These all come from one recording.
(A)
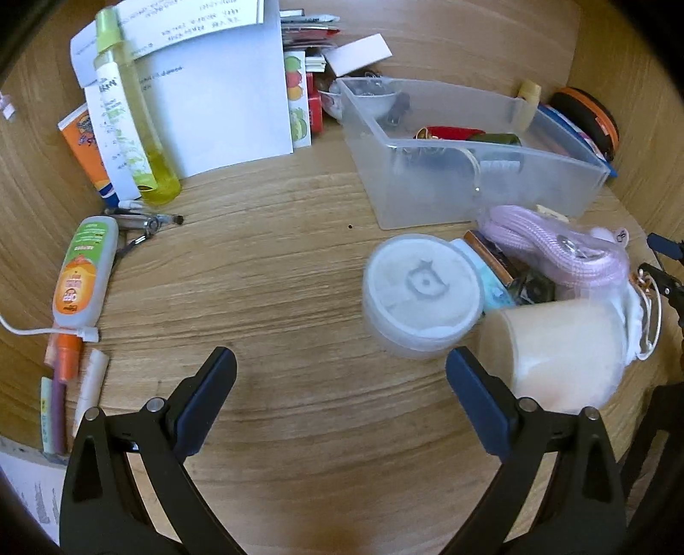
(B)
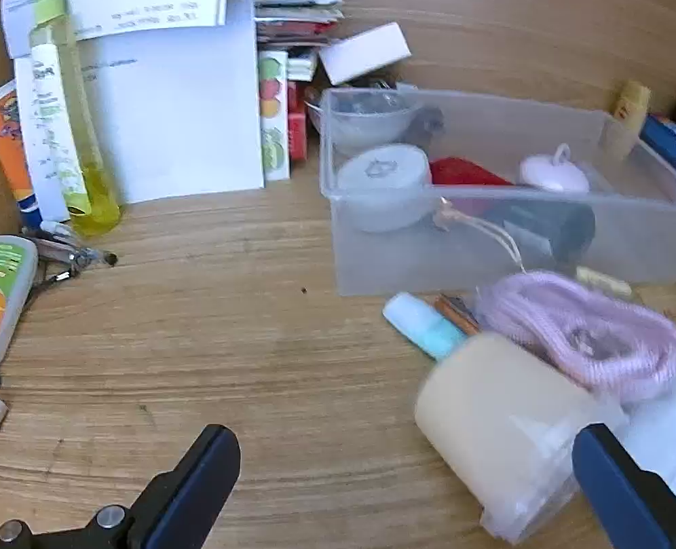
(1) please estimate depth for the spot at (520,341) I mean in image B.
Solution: 0.167 metres
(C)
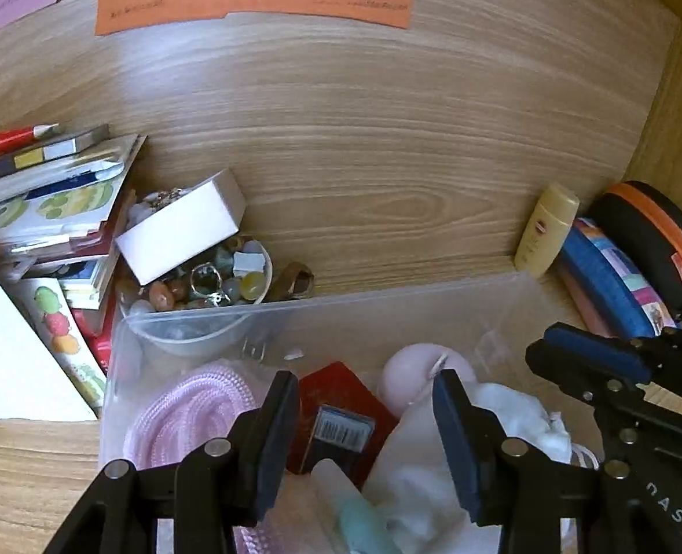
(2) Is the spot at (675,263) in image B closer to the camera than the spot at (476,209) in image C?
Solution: yes
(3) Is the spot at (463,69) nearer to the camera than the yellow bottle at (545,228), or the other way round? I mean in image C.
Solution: the spot at (463,69)
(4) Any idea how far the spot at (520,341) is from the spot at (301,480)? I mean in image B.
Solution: 0.114 metres
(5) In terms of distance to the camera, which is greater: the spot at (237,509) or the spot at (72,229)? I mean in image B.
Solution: the spot at (72,229)
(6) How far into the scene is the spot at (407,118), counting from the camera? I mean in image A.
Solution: 0.263 metres
